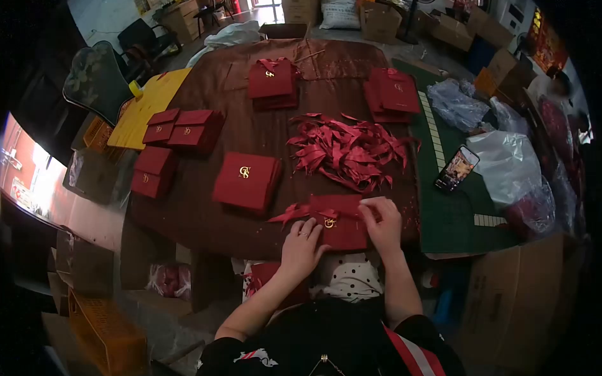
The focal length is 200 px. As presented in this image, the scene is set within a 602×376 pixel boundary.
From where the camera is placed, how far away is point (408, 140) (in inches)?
21.61

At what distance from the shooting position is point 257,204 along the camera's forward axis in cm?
48.2

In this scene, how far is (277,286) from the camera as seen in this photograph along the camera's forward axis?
0.366 metres

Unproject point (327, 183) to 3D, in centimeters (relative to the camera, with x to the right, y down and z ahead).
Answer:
(7.1, -1.1, 51.7)

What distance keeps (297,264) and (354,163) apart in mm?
298

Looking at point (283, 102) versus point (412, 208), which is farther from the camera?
point (283, 102)

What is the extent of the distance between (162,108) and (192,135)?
0.431 m

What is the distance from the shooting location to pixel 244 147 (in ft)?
1.899

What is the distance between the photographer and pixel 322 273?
0.545 m

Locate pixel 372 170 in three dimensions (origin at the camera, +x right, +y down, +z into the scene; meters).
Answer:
(0.190, -0.046, 0.499)

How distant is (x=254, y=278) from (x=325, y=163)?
0.376m

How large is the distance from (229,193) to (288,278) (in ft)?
0.852

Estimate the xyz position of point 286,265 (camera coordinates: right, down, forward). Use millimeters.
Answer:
(-31, 163, 389)

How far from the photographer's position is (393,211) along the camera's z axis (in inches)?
14.32

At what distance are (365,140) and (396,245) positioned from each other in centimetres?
30.7

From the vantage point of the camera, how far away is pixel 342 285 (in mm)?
498

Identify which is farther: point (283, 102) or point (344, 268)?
point (283, 102)

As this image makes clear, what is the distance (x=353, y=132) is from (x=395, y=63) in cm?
59.9

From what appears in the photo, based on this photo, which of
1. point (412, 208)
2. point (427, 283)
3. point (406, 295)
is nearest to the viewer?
point (406, 295)

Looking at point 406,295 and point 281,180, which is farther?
point 281,180

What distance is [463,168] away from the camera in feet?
1.298

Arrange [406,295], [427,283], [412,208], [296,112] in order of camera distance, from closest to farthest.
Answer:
[406,295] → [412,208] → [296,112] → [427,283]

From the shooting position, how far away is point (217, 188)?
486 millimetres
